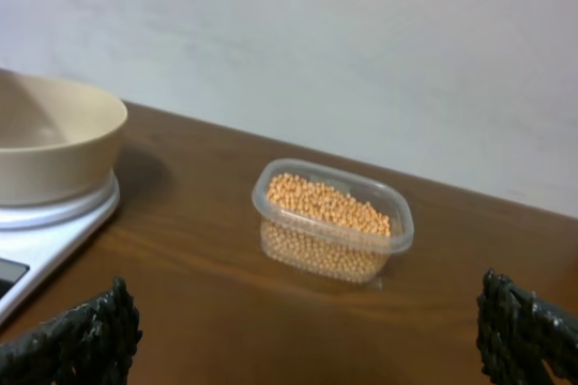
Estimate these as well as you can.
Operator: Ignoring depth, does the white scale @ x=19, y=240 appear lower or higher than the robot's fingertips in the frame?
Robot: higher
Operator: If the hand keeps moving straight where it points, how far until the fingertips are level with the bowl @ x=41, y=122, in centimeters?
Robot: 28.4 cm
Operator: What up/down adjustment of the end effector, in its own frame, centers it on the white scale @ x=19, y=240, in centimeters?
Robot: down by 8.0 cm
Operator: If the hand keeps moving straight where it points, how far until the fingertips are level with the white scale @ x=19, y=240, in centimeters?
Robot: 16.2 cm
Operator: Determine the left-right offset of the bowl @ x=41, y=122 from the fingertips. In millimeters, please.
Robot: left by 274 mm
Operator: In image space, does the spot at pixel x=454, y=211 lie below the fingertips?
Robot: no
